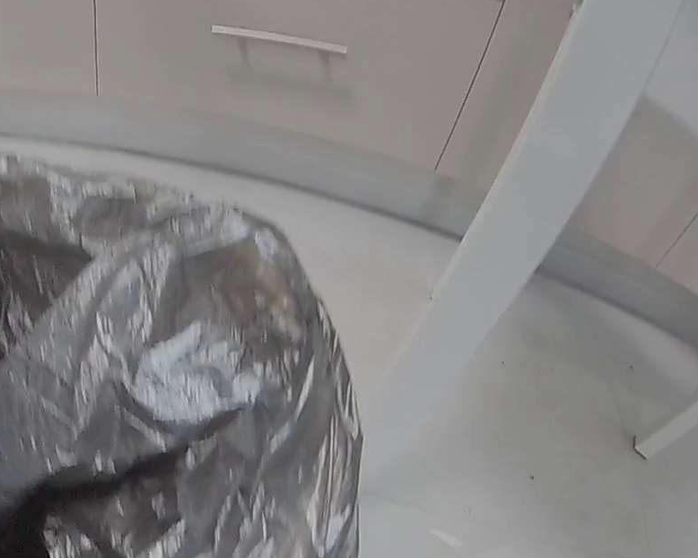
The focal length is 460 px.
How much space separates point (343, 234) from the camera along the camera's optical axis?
26.75 inches

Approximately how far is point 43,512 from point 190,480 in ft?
0.258

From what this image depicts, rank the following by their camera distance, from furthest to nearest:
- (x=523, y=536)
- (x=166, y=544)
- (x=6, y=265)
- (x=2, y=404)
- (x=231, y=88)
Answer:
(x=231, y=88)
(x=523, y=536)
(x=6, y=265)
(x=2, y=404)
(x=166, y=544)

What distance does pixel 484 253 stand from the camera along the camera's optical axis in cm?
18.5

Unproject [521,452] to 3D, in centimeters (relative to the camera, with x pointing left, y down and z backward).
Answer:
(-19.7, 17.4, -50.4)

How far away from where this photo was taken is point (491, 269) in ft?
0.612

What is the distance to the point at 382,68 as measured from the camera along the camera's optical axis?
57.2cm

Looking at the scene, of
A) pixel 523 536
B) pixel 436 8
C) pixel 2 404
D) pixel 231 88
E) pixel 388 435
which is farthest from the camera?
pixel 231 88

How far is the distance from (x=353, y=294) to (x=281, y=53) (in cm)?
29.8

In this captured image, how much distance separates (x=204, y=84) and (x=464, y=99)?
12.37 inches

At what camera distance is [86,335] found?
0.137m

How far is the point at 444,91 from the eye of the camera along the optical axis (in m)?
0.588

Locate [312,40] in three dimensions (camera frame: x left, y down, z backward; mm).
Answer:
(26, -277, -548)

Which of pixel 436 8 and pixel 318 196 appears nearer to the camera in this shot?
pixel 436 8

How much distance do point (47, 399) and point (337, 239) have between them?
55.2 centimetres

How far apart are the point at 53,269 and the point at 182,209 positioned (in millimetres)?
63

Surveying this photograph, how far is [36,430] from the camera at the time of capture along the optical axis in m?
0.125

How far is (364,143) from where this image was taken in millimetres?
632

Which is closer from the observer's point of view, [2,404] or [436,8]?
[2,404]

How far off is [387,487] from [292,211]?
410 mm

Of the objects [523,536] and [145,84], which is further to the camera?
[145,84]

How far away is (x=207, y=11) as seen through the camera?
518 mm

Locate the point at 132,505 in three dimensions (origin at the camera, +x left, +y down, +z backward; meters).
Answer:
(0.070, 0.077, -0.134)
